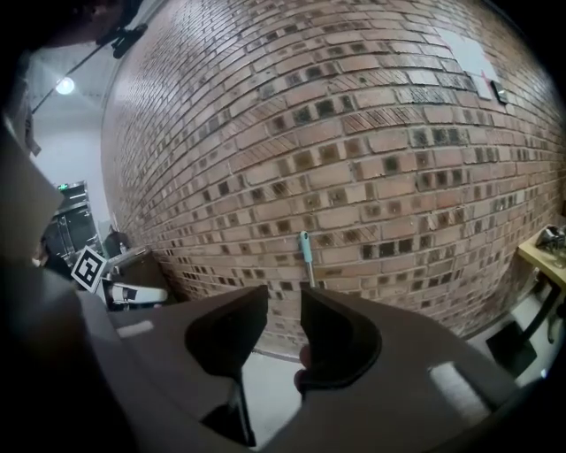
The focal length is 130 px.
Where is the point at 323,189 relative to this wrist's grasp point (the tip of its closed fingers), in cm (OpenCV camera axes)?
(11.7, -14.1, 24.7)

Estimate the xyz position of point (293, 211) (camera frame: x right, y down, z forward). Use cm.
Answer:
(2.9, -2.9, 40.2)

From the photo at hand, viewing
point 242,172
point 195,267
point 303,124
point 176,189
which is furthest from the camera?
point 195,267

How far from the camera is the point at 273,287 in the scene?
528mm

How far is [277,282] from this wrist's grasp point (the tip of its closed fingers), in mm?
450

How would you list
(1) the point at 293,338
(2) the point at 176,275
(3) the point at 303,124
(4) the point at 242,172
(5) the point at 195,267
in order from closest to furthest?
1. (3) the point at 303,124
2. (4) the point at 242,172
3. (1) the point at 293,338
4. (5) the point at 195,267
5. (2) the point at 176,275

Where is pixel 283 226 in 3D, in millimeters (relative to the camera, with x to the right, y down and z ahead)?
(0, 14, 427)

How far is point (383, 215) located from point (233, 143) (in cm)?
50.9

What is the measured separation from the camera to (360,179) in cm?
31.3

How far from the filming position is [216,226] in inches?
20.83

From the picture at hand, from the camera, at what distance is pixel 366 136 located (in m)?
0.28

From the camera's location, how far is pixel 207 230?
1.830ft

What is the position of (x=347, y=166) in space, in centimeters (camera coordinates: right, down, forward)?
(16.7, -14.4, 31.6)

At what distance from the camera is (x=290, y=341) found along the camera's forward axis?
645 mm

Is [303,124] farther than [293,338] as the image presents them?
No

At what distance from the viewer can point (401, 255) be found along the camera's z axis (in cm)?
32.8

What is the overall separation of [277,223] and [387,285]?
0.44 m

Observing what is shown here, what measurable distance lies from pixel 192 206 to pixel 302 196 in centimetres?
50.7

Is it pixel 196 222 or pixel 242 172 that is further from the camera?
pixel 196 222

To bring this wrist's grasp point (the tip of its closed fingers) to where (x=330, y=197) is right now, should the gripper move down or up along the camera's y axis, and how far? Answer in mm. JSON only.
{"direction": "up", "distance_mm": 119}

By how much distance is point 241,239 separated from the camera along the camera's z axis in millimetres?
502

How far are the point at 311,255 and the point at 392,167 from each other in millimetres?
348

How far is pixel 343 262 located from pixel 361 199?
20.3cm

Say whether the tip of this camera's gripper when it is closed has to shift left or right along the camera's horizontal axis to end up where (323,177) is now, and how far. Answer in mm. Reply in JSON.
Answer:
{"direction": "right", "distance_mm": 115}

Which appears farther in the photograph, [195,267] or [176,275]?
[176,275]

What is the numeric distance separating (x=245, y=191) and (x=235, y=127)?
0.719ft

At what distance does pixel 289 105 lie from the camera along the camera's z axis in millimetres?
306
